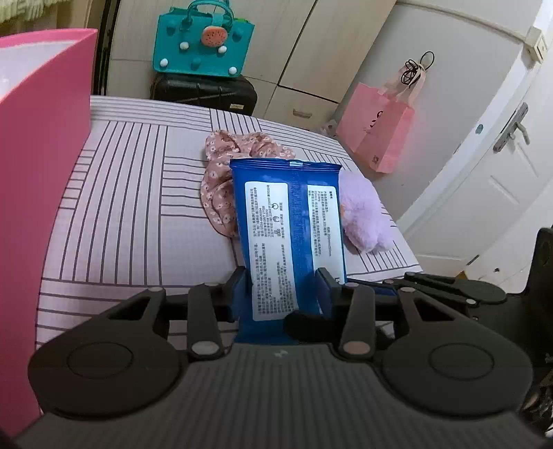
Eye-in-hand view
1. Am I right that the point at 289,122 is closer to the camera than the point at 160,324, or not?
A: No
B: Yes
A
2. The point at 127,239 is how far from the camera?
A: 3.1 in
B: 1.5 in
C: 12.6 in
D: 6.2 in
D
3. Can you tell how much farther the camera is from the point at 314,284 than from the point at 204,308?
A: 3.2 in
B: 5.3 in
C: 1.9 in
A
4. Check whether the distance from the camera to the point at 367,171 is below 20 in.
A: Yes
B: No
B
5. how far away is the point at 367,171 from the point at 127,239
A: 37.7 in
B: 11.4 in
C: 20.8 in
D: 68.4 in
A
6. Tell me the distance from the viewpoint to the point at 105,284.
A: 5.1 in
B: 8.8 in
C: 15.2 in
A
